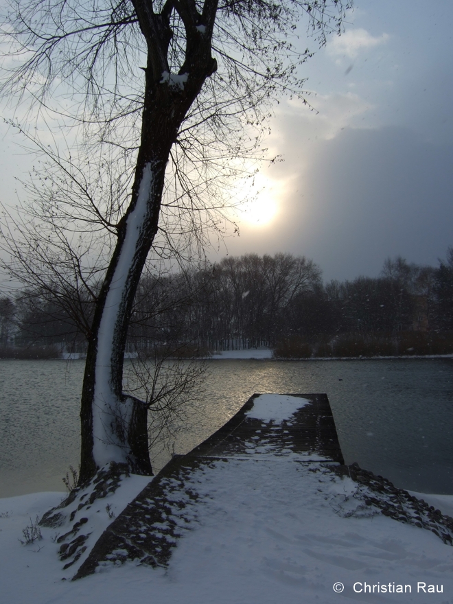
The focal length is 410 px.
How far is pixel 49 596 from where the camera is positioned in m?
2.27

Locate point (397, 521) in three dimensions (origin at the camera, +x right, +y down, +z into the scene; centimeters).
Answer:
(142, 183, 339)

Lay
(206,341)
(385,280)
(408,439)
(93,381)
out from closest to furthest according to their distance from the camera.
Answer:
1. (93,381)
2. (408,439)
3. (206,341)
4. (385,280)

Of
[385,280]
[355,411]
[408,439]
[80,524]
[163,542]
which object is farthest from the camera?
[385,280]

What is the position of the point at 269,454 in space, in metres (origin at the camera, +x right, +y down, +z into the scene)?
(0.55, 1.95, 5.21)

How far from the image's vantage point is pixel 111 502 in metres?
3.44

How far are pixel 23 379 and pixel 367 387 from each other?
1763 centimetres

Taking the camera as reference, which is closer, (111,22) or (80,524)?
(80,524)

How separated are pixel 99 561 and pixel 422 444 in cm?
1037

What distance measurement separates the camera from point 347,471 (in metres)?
4.32

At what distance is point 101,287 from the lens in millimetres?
4492

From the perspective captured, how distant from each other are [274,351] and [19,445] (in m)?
27.0

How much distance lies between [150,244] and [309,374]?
20.8 m

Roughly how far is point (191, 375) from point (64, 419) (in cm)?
869

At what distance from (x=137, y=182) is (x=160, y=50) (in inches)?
56.7

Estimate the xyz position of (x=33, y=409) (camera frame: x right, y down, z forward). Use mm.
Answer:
(-6876, 3823, 14492)

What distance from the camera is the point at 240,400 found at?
49.5ft

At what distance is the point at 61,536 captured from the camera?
3.25 meters

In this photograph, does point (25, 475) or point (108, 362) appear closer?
point (108, 362)

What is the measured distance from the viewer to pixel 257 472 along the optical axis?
4.26 metres

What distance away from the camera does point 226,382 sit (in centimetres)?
1978

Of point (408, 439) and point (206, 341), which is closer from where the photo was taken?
point (408, 439)

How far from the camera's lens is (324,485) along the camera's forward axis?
3.94 meters
